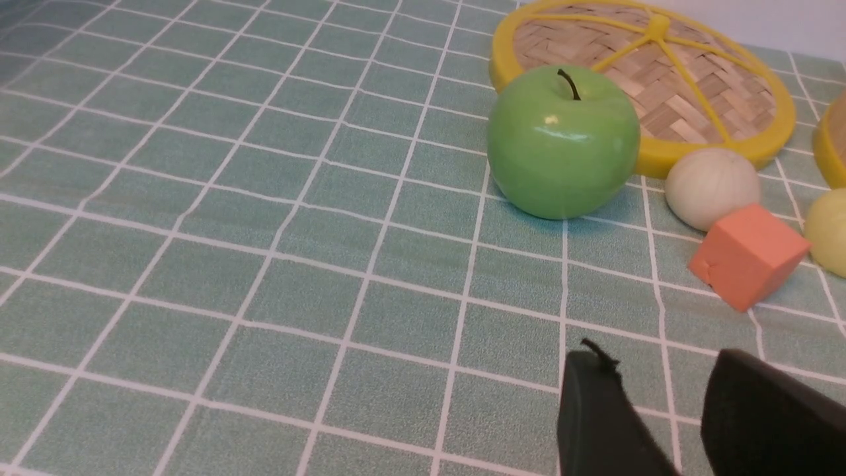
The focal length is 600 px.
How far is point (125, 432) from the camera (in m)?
0.216
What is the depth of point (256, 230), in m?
0.293
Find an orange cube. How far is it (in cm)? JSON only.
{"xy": [747, 254], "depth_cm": 28.6}
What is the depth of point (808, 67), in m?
0.512
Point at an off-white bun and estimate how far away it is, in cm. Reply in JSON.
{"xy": [710, 187], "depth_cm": 32.2}
